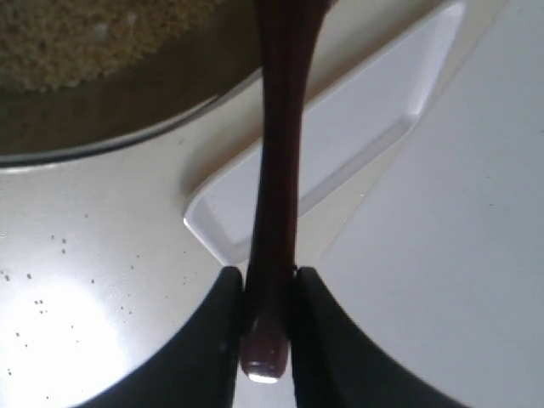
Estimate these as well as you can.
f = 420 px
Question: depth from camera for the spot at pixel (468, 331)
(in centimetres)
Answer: about 56.5cm

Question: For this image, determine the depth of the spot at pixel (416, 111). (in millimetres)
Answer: about 445mm

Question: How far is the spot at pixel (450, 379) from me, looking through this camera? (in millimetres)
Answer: about 624mm

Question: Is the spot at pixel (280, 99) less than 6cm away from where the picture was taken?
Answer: no

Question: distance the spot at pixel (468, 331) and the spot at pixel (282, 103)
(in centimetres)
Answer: about 57.8cm

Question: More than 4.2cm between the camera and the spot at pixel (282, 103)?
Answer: yes

